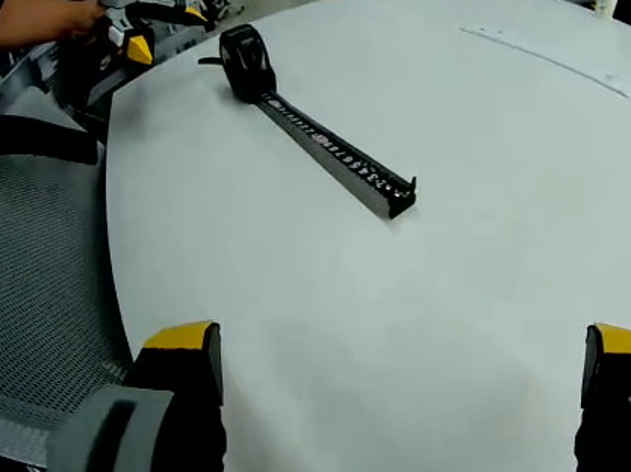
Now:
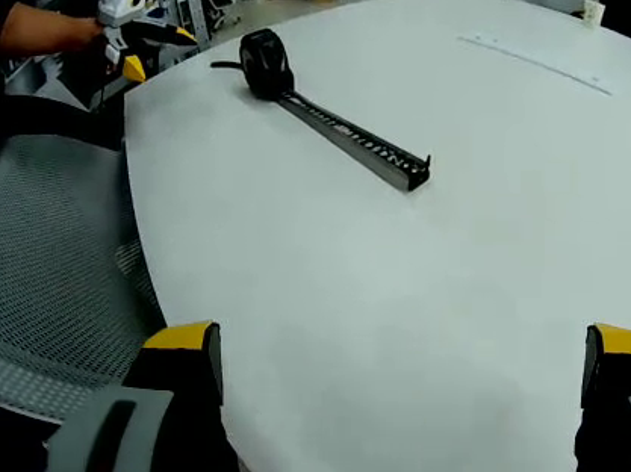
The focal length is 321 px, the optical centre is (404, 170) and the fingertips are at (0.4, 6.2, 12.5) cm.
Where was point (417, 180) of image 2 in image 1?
[400, 205]
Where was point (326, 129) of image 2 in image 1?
[304, 138]
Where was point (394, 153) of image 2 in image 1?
[375, 171]
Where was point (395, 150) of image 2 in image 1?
[377, 168]
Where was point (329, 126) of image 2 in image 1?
[307, 135]
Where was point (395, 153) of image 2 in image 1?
[377, 171]
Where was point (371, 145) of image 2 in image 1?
[350, 161]
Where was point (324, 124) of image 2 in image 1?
[303, 132]
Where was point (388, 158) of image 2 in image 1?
[368, 177]
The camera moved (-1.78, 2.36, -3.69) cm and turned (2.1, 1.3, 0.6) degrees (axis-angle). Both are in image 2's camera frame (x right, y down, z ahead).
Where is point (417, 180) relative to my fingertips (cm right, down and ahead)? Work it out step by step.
Same point in image 1: (400, 205)
Lens distortion: small
Without the rotation = (400, 205) rotated by (-2.1, -1.3, -0.6) degrees = (393, 217)
Parallax in y = 217 - 180 = 37 px
Pixels from centre = 217 - 170 = 47 px
Depth = (focal length · move down - pixels from centre · move ahead) / parallax = (321 · 2.36 - 47 · (-3.69)) / 37 = (757.56 - (-173.43)) / 37 = 930.99 / 37 = 25.2 cm
Right of the camera = (x - centre x) · depth / focal length = (417 - 404) · 25.2 / 321 = 1.0 cm
Down from the camera = (y - centre y) · depth / focal length = (180 - 170) · 25.2 / 321 = 0.8 cm
From the fingertips = (right, down, depth) - fingertips = (1.0, 0.8, 25.2) - (0.4, 6.2, 12.5) = (0.6, -5.4, 12.7) cm
Would the fingertips close on that exact spot? no
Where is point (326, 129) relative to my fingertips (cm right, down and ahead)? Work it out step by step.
Same point in image 1: (304, 138)
Lens distortion: small
Without the rotation = (304, 138) rotated by (-2.1, -1.3, -0.6) degrees = (296, 151)
Parallax in x = 296 - 326 = -30 px
Pixels from centre = 296 - 404 = -108 px
Depth = (focal length · move right - pixels from centre · move ahead) / parallax = (321 · (-1.78) - (-108) · (-3.69)) / (-30) = (-571.38 - 398.52) / (-30) = -969.9 / (-30) = 32.3 cm
Right of the camera ≈ -8.1 cm
Down from the camera ≈ -4.3 cm
From the fingertips = (right, down, depth) - fingertips = (-8.1, -4.3, 32.3) - (0.4, 6.2, 12.5) = (-8.5, -10.5, 19.8) cm
Would the fingertips close on that exact spot? no
